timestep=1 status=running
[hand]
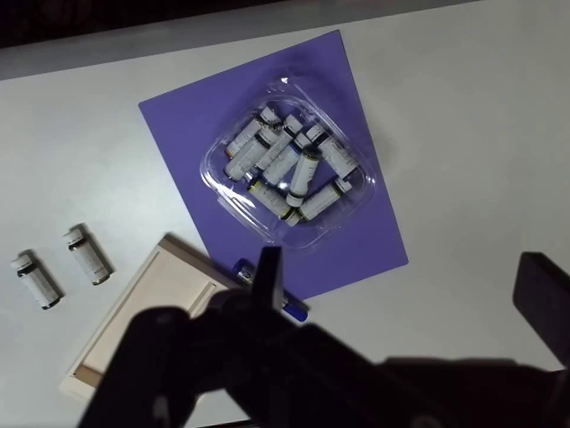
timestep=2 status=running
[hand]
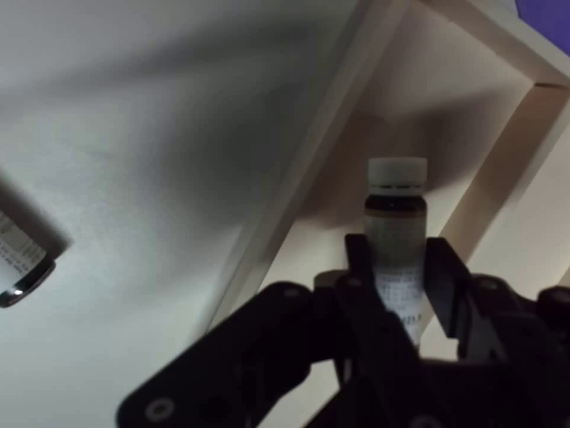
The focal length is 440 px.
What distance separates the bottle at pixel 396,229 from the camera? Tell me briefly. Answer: Looks like 15.2 cm.
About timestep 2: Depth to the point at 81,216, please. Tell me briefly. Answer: It's 18.2 cm away.
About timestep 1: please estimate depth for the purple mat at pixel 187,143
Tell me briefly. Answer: Its depth is about 56.8 cm.
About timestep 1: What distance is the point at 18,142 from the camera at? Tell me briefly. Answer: It's 57.3 cm away.
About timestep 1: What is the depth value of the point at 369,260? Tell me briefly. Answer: About 61.8 cm from the camera.
